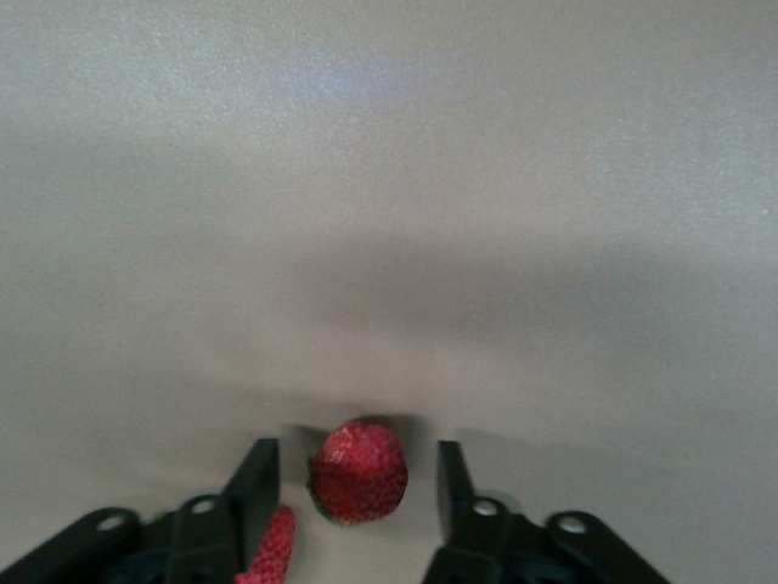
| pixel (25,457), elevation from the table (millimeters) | 0 |
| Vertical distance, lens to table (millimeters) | 150 |
